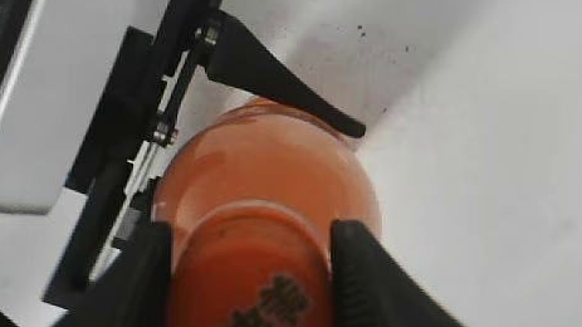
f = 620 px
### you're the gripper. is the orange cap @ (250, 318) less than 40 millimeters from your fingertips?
yep

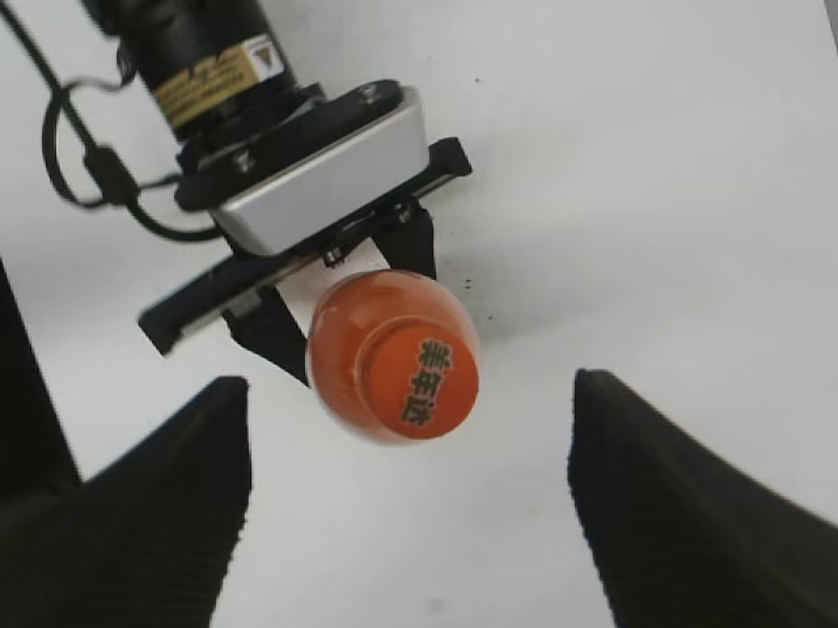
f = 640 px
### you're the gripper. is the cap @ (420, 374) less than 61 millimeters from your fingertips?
yep

